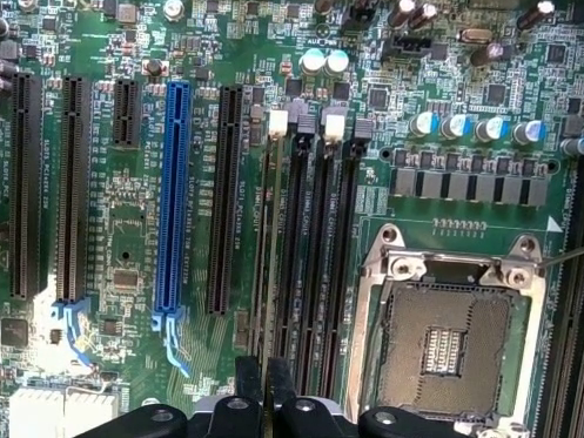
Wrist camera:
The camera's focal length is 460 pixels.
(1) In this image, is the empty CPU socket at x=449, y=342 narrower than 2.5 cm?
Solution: No
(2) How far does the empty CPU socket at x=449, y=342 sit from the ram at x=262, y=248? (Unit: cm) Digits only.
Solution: 8.8
